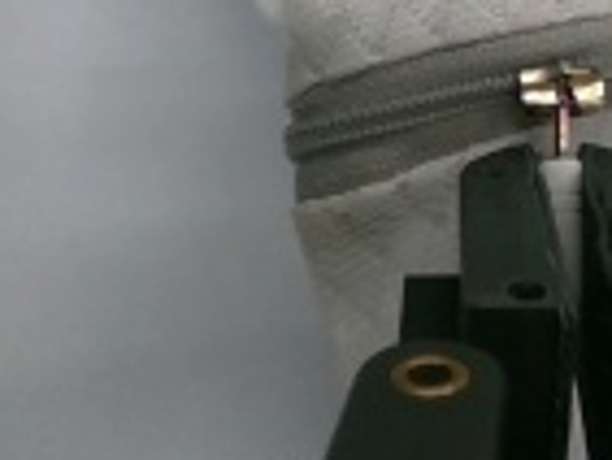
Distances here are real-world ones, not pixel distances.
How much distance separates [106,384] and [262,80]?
0.197ft

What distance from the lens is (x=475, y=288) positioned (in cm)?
8.0

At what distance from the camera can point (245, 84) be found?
0.519 feet

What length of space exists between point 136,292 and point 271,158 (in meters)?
0.032

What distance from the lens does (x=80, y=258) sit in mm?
132

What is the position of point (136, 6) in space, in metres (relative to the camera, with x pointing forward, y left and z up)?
(0.164, 0.028, 0.038)

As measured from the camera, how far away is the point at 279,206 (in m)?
0.142

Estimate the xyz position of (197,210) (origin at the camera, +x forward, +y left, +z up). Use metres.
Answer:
(0.140, 0.015, 0.003)

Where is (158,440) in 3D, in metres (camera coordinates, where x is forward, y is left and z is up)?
(0.119, 0.017, -0.025)

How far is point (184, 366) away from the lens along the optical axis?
0.410ft

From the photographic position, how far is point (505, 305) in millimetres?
77

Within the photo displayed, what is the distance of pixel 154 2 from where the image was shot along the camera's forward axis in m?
0.166

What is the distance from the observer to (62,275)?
13.0 centimetres

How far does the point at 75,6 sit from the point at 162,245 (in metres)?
0.050

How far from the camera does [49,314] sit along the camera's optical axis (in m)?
0.126

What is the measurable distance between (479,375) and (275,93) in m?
0.095
